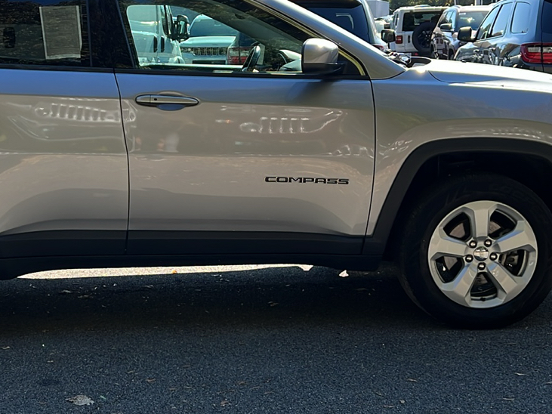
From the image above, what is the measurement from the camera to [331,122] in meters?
4.78

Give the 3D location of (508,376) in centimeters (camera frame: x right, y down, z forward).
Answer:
(102, 74, 448)

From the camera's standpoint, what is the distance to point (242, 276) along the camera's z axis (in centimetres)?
626

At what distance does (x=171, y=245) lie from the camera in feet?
15.8

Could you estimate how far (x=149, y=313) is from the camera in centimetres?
541

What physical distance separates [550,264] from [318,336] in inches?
47.3

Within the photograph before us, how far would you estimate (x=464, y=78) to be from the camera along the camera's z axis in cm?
499

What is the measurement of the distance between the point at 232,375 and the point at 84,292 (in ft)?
5.69

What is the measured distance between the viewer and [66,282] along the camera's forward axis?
6.14 m

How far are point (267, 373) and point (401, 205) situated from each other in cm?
115

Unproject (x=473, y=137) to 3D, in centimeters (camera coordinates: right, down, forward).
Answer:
(95, -34, 489)

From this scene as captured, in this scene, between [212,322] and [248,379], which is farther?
[212,322]

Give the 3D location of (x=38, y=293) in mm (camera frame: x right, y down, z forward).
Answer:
(-1436, 524, 5871)

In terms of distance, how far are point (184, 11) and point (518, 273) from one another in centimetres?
212

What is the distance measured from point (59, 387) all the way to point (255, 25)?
1.97m

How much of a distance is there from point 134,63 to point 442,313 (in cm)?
197

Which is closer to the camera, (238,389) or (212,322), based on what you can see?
(238,389)

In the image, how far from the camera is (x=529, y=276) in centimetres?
507

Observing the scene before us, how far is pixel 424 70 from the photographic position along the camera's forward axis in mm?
5001

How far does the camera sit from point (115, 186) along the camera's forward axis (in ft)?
15.4
